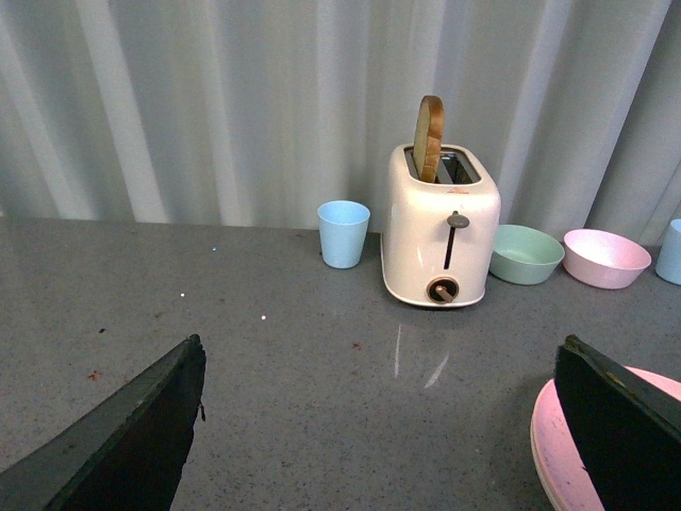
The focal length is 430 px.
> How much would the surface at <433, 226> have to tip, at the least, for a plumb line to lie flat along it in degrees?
2
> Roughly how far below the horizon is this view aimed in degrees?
31
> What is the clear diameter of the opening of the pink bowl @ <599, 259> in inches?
4
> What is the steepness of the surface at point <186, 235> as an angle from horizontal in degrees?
0
